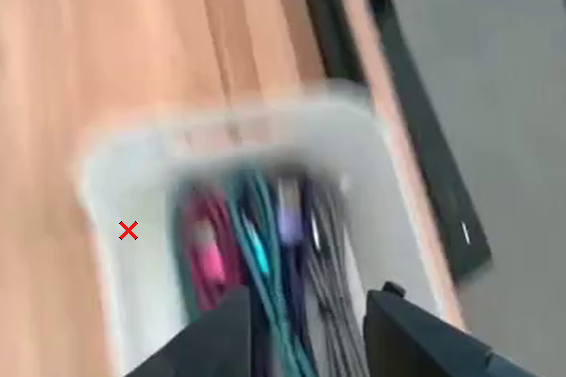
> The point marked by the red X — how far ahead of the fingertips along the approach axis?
0.163 metres
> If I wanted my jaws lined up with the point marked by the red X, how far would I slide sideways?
0.084 metres to the left
